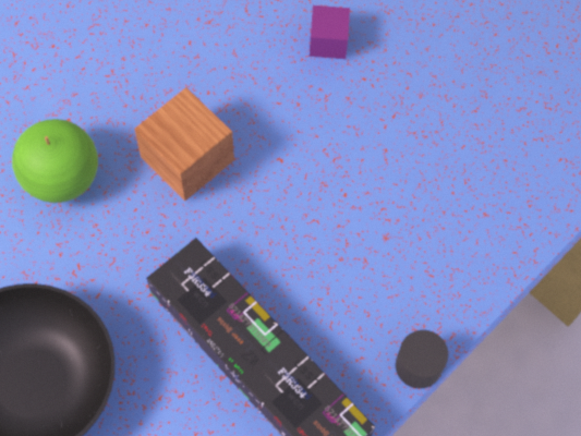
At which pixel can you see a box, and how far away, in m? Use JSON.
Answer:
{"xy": [261, 359], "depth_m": 0.888}

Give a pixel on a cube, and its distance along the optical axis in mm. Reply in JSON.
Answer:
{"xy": [329, 32], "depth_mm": 1004}

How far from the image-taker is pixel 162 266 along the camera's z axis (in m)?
0.915

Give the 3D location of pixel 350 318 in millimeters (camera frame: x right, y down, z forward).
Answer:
(47, 79, 940)

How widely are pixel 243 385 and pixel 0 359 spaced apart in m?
0.190

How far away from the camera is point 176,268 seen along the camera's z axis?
2.999ft

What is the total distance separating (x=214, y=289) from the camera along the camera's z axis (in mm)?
908

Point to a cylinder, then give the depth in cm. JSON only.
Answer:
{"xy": [421, 359], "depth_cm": 89.3}

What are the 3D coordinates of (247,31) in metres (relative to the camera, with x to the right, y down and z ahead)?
(-0.037, -0.162, 1.040)

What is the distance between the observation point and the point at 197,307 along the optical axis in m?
0.902

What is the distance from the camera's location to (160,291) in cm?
90.7

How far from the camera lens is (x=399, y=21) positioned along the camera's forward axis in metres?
1.046

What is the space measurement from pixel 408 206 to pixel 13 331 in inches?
12.92

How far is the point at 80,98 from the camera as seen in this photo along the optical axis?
101.2 cm

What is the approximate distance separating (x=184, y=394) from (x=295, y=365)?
0.306 feet

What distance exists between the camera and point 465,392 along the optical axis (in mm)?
1872
